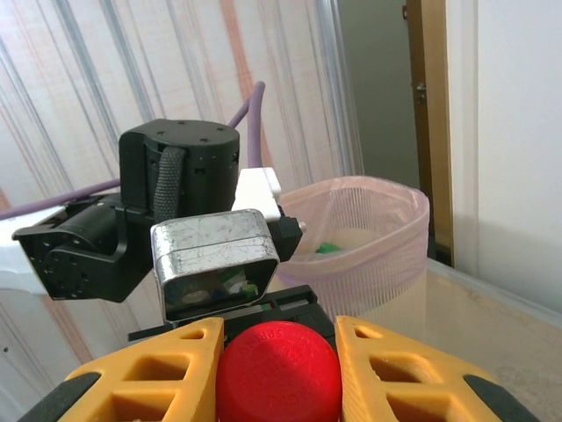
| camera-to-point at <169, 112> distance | 70.8 cm |
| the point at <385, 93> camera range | 260.5 cm |
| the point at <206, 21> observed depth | 70.1 cm |
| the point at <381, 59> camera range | 251.7 cm |
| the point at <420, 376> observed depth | 6.6 cm |
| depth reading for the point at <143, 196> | 21.8 cm |
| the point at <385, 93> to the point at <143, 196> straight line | 269.1 cm |
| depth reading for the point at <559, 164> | 59.2 cm |
